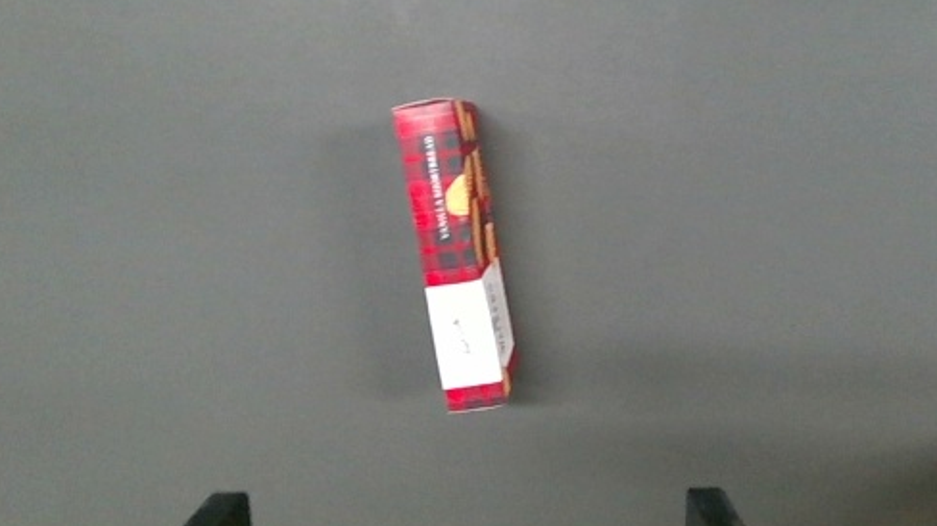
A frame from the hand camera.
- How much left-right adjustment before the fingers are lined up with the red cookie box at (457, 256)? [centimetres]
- left by 2.6 centimetres
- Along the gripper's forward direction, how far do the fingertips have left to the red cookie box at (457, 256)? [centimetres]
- 34.4 centimetres
